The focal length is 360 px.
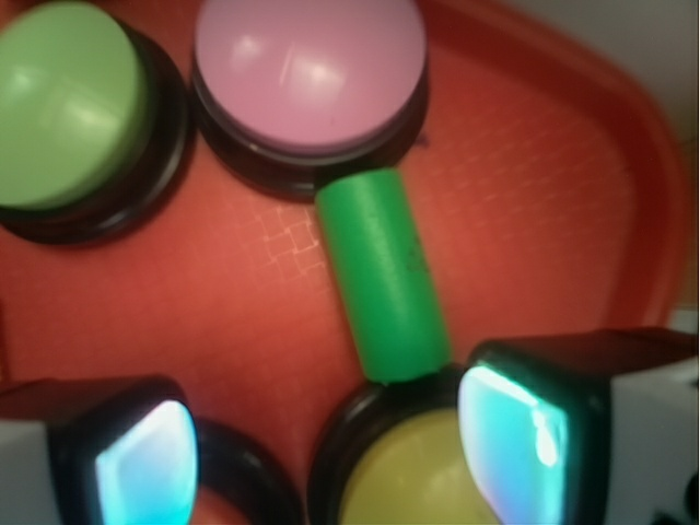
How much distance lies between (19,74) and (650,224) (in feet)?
0.790

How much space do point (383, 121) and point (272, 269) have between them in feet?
0.215

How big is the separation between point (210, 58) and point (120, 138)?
0.037 m

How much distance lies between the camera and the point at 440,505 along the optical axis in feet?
0.316

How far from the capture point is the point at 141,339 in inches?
5.19

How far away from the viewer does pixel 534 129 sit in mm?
151

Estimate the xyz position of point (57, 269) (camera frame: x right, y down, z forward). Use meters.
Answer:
(-0.105, 0.001, 0.132)

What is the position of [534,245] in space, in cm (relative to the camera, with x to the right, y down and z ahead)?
(8.4, -0.9, 14.7)

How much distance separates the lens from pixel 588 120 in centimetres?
14.8

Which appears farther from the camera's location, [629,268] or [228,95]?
[629,268]

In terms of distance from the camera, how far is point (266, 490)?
11.4 centimetres

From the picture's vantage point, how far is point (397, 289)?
4.52 inches

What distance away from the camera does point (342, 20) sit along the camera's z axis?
0.113 metres

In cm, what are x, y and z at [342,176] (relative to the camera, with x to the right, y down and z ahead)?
(0.4, -3.2, 12.6)

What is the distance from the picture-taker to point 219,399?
0.433 feet

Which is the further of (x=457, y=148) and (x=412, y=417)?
(x=457, y=148)

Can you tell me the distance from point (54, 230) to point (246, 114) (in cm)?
7.8

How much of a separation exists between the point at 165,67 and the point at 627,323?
7.97 inches

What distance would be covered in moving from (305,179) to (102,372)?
104mm

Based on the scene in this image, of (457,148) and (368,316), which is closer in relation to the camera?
(368,316)

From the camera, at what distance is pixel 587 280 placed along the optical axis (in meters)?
0.147
